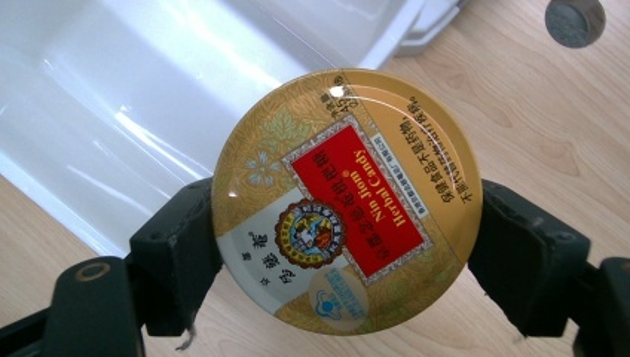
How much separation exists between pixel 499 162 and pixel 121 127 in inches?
11.98

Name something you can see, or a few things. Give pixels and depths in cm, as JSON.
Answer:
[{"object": "small grey disc", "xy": [572, 21], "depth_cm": 26.7}, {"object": "round gold candy tin", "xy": [345, 201], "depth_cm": 7.9}]

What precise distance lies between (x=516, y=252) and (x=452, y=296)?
204 millimetres

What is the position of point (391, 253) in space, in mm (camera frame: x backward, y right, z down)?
(-81, 19, 19)

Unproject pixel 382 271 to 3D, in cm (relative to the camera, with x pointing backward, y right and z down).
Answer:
(-8.1, 1.7, 2.4)

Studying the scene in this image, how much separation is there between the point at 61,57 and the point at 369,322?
0.313m

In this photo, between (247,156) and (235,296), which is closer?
(247,156)

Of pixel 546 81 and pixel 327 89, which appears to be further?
pixel 546 81

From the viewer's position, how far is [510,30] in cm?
26.3

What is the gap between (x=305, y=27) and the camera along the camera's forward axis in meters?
0.260

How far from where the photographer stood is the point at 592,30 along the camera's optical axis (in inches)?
10.43

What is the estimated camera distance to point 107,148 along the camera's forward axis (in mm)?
255

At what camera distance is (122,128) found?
0.257m

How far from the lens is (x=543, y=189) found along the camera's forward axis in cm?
25.6

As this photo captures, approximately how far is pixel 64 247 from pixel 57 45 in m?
0.164

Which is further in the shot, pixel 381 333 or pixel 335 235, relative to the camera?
pixel 381 333

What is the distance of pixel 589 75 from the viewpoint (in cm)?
26.1

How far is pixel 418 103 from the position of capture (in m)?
0.077
